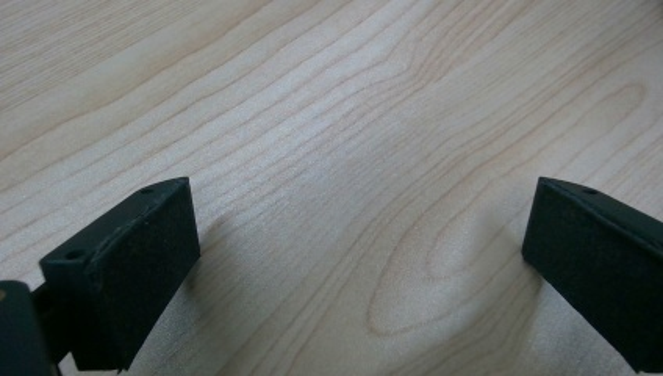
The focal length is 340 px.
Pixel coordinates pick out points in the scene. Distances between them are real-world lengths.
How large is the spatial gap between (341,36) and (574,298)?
0.109 metres

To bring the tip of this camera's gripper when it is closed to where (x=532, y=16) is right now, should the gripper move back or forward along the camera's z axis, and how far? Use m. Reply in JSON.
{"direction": "forward", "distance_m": 0.018}

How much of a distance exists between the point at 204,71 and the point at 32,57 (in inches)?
2.56

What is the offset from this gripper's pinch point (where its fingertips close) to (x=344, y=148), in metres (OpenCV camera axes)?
(-0.005, -0.020, -0.004)

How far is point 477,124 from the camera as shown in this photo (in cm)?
11.3

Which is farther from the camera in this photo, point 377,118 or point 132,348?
point 377,118

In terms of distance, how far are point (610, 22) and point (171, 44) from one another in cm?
16.9

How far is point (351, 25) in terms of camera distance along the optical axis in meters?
0.130

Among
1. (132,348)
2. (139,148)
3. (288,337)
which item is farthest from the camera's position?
(139,148)

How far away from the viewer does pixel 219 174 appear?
0.106m

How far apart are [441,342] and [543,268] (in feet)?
0.103

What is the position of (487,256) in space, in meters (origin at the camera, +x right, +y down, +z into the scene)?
(0.044, 0.019, 0.096)

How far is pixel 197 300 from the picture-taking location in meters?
0.091

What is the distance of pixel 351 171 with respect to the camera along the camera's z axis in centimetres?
10.6

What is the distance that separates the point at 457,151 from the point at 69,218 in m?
0.121

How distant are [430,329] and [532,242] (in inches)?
1.36

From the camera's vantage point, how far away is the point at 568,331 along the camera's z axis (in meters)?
0.088

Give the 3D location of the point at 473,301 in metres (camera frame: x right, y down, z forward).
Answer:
(0.038, 0.030, 0.091)

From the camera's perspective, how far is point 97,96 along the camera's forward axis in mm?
118

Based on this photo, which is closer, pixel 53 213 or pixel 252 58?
pixel 53 213

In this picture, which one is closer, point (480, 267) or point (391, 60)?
point (480, 267)

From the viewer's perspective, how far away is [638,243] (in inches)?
2.31

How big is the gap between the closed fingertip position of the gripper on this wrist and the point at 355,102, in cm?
3.7

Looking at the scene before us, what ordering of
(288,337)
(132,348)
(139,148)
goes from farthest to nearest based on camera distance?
(139,148)
(288,337)
(132,348)

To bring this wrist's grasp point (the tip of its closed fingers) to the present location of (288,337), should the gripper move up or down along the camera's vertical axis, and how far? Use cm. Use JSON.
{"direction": "down", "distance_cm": 3.1}

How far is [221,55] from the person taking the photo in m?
0.124

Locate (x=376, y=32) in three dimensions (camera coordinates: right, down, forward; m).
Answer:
(0.017, -0.059, 0.129)
